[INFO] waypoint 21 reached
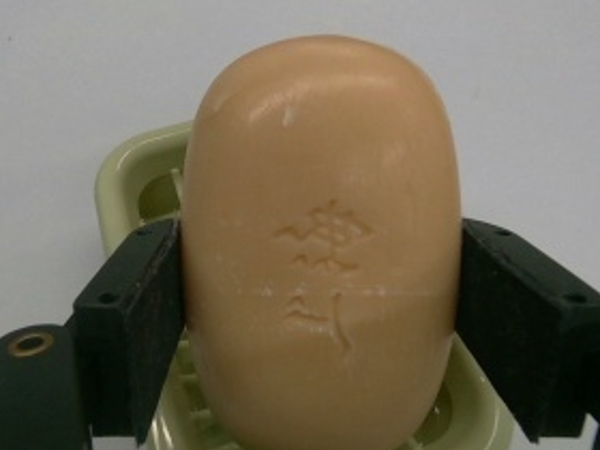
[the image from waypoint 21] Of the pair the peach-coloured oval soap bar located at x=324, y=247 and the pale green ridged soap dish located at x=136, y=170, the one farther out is the pale green ridged soap dish.
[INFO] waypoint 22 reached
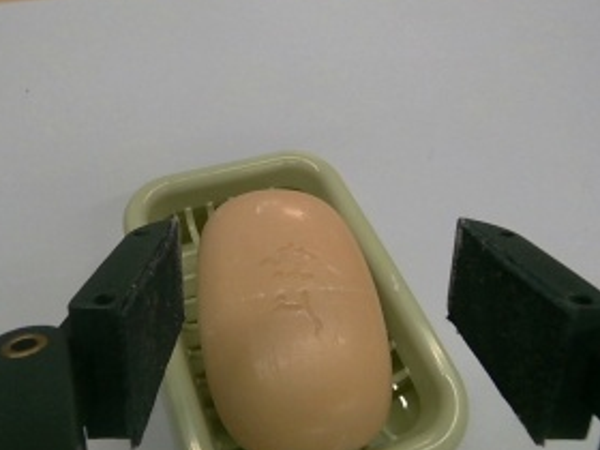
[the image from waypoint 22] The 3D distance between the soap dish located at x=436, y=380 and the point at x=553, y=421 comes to 74 mm.
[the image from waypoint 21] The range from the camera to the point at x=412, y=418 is 92 mm.
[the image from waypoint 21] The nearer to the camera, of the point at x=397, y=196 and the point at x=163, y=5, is the point at x=397, y=196.
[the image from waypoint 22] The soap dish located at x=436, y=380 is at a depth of 145 mm.
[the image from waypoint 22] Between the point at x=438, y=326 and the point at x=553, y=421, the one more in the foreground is the point at x=553, y=421.
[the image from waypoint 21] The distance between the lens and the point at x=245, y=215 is 82 mm.
